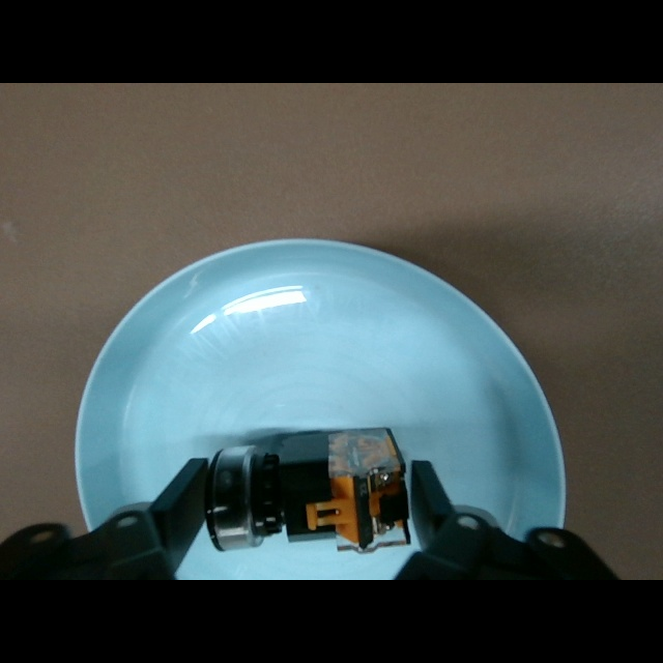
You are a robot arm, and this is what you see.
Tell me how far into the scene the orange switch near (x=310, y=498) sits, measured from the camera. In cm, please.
12.9
